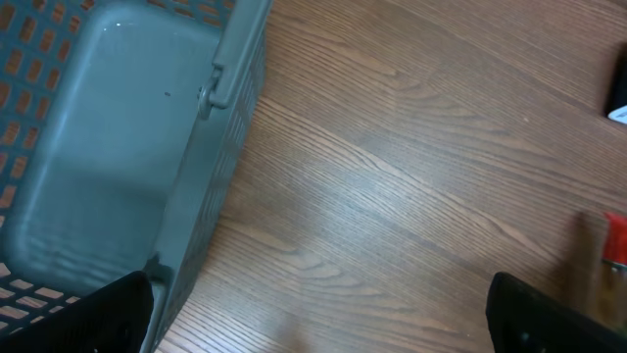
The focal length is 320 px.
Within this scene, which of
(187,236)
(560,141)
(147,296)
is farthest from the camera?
(560,141)

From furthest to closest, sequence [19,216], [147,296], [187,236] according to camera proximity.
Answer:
[19,216] > [187,236] > [147,296]

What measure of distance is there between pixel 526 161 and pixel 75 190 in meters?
0.611

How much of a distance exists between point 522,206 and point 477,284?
5.06 inches

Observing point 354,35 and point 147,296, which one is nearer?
point 147,296

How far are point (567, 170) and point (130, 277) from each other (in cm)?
55.7

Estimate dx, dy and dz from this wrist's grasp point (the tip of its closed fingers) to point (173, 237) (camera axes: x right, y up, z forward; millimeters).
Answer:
(-69, 4, 62)

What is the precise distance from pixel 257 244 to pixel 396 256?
7.46 inches

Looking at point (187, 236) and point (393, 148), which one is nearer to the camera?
point (187, 236)

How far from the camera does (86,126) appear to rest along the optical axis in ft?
1.331

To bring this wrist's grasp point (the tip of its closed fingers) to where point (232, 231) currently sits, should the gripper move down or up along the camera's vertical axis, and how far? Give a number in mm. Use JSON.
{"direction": "down", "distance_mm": 39}

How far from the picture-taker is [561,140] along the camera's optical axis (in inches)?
17.97

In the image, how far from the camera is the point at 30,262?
15.23 inches

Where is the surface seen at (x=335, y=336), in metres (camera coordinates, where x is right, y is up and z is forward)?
(0.028, -0.214, 0.426)

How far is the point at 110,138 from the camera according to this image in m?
0.407

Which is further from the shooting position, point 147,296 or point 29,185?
point 29,185

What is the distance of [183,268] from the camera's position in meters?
0.184

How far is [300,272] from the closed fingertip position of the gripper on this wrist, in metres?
0.345

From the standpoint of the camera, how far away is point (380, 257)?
434 millimetres

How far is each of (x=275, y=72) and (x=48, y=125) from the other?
29.3 centimetres

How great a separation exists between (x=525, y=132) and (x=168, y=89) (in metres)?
0.497

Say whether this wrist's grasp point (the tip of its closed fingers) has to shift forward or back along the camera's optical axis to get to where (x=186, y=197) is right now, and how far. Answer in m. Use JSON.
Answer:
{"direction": "forward", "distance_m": 0.064}

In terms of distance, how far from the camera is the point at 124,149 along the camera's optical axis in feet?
1.337

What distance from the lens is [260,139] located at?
0.432 metres

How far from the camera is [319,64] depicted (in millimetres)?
441

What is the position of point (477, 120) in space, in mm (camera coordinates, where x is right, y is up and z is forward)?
(231, 82, 450)

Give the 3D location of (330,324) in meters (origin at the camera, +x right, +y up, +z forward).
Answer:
(0.021, -0.196, 0.426)
